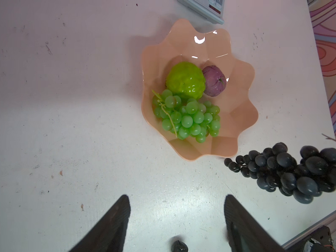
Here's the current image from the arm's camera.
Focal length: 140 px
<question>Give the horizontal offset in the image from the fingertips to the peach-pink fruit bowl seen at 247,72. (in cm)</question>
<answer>Close to 16.0cm to the right.</answer>
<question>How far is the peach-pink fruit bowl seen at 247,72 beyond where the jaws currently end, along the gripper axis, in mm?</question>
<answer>Around 260mm to go.</answer>
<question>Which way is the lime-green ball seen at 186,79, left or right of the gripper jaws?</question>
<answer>Pretty sure it's right.</answer>
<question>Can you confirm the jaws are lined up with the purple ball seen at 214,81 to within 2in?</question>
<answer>No</answer>
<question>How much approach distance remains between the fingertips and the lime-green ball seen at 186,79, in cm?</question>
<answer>Something like 18.6cm.</answer>
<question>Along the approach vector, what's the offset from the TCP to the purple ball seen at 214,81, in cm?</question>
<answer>Close to 22.4cm.</answer>
